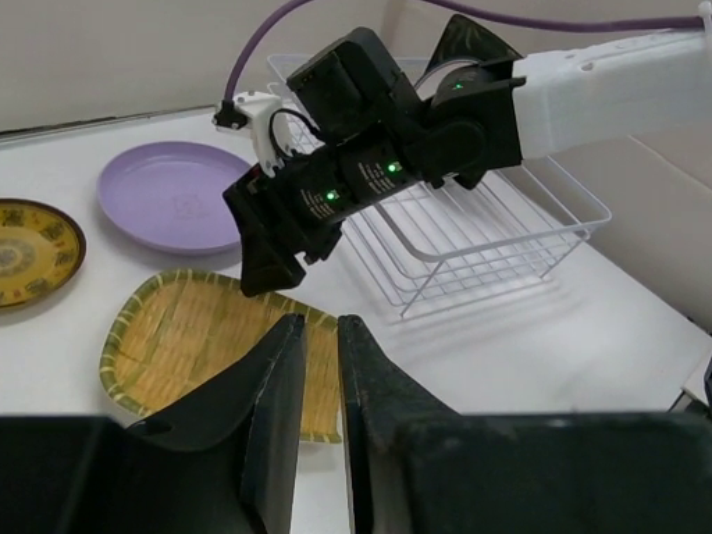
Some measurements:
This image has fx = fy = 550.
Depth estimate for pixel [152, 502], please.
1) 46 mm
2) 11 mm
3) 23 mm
1

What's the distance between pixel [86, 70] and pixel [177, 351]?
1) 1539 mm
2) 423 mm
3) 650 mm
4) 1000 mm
2

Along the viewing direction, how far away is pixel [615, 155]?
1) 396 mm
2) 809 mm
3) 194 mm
2

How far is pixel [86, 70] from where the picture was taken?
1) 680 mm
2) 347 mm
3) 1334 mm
1

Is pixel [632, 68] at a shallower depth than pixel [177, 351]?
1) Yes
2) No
1

